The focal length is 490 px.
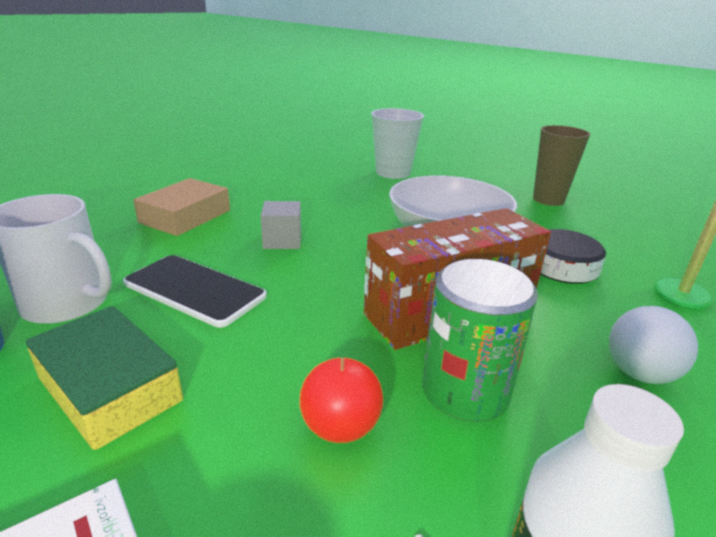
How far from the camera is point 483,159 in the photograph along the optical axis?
3.260 ft

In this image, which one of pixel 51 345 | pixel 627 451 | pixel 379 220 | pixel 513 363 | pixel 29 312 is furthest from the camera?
pixel 379 220

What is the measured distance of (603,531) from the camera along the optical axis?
18.4cm

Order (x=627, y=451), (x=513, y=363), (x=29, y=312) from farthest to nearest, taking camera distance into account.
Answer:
(x=29, y=312), (x=513, y=363), (x=627, y=451)

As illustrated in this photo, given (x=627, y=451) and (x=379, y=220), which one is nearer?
(x=627, y=451)

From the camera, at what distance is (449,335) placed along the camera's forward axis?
360 mm

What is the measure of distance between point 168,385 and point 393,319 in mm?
197

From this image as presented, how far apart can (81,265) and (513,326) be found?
40.1cm

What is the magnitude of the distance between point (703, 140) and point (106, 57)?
2.100 metres

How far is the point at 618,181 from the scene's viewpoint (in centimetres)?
90.9

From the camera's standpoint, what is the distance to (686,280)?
0.553 meters

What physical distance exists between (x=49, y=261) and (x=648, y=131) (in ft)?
4.395

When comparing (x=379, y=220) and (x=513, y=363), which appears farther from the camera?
(x=379, y=220)

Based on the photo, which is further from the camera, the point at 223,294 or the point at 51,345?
the point at 223,294

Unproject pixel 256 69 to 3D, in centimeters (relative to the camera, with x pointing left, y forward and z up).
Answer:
(38.8, 189.2, 76.1)

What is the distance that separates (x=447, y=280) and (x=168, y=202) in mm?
444

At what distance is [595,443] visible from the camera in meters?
0.184

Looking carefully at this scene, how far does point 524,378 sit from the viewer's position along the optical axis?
1.437 ft

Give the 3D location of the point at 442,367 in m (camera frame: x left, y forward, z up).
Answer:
(-0.064, 0.377, -0.075)

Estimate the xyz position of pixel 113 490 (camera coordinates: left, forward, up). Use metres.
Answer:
(0.130, 0.263, -0.118)

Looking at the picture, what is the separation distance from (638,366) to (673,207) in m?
0.517

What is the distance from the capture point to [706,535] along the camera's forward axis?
316mm

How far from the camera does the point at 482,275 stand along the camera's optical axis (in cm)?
37.3
